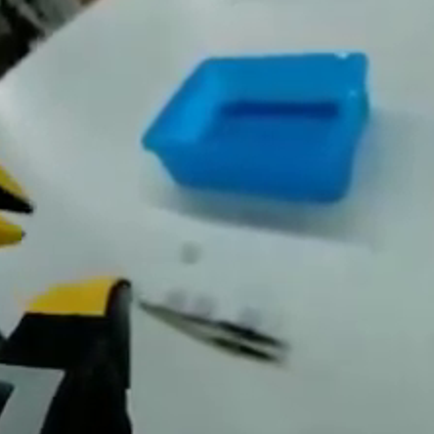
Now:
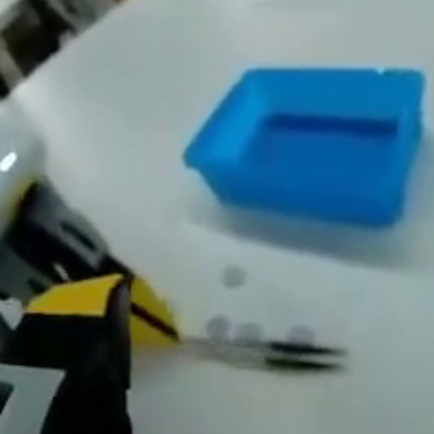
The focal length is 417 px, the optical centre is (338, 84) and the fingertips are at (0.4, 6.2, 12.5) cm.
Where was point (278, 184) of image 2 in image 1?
[230, 163]
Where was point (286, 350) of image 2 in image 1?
[242, 323]
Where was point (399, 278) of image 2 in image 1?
[349, 251]
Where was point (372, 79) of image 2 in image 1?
[324, 63]
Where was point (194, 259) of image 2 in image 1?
[152, 238]
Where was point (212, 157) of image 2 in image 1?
[169, 140]
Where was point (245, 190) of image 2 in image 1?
[202, 171]
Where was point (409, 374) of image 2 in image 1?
[361, 345]
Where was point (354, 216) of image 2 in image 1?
[304, 192]
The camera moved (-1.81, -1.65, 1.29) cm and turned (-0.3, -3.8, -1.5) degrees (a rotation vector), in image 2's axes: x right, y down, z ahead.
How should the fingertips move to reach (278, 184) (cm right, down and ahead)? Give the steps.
Same point in image 1: (230, 163)
Lens distortion: small
Without the rotation = (230, 163) rotated by (0.3, 3.8, 1.5) degrees = (257, 157)
Shift in y = 157 − 184 = -27 px
Pixels from centre = 157 − 84 = 73 px
Depth = (focal length × move down − pixels from centre × move ahead) ÷ shift = (417 × (-1.65) − 73 × 1.29) ÷ (-27) = (-688.05 − 94.17) ÷ (-27) = -782.22 ÷ (-27) = 29.0 cm
Right of the camera ≈ -4.3 cm
Down from the camera ≈ 7.2 cm
From the fingertips = (right, down, depth) − fingertips = (-4.3, 7.2, 29.0) − (0.4, 6.2, 12.5) = (-4.7, 1.0, 16.5) cm
Between the fingers? no
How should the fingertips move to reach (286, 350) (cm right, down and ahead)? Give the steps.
Same point in image 1: (242, 323)
Lens distortion: too large to triangulate
Depth by eye ≈ 21.9 cm
Right of the camera ≈ -3.2 cm
Down from the camera ≈ 16.6 cm
From the fingertips = (right, down, depth) − fingertips = (-3.2, 16.6, 21.9) − (0.4, 6.2, 12.5) = (-3.6, 10.4, 9.4) cm
Between the fingers? no
